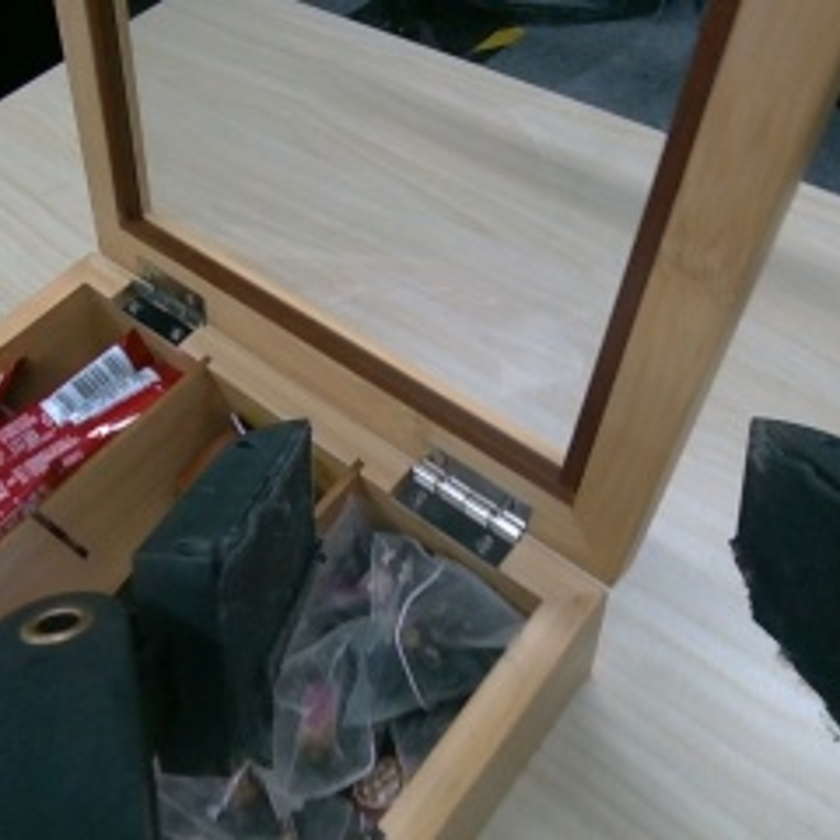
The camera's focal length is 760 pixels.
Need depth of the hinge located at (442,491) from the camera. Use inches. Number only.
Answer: 8.6
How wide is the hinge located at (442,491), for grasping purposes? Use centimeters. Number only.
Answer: 1.8
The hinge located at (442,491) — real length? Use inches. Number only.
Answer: 1.4
